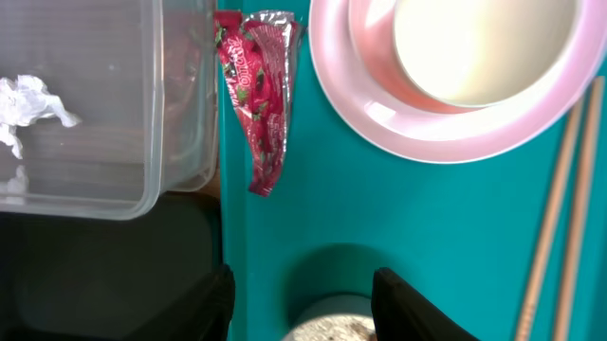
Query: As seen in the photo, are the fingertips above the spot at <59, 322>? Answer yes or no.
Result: Yes
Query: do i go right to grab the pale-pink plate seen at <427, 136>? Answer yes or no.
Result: Yes
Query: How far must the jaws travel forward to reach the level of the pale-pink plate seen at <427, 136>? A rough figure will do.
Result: Roughly 14 centimeters
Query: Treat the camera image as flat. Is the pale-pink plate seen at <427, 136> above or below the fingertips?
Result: Above
